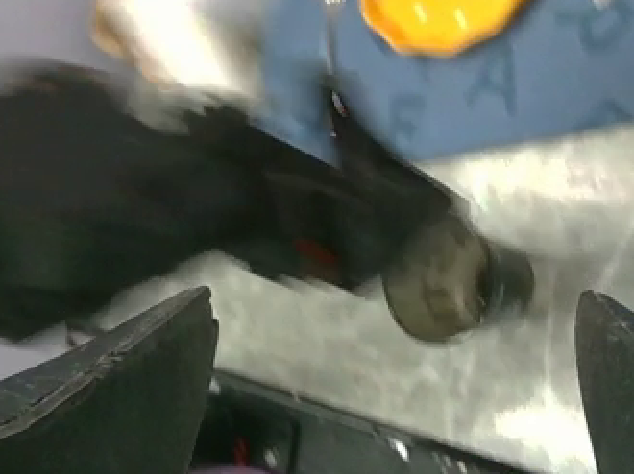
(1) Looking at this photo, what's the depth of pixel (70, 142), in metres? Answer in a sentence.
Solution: The distance from the camera to pixel (70, 142) is 0.24 metres.
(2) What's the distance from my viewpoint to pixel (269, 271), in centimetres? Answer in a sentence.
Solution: Looking through the camera, pixel (269, 271) is about 36 centimetres away.
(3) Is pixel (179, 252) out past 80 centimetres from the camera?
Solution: Nope
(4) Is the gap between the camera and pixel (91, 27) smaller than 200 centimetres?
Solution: Yep
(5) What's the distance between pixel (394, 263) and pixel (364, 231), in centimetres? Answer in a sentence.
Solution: Going straight from pixel (394, 263) to pixel (364, 231) covers 3 centimetres.
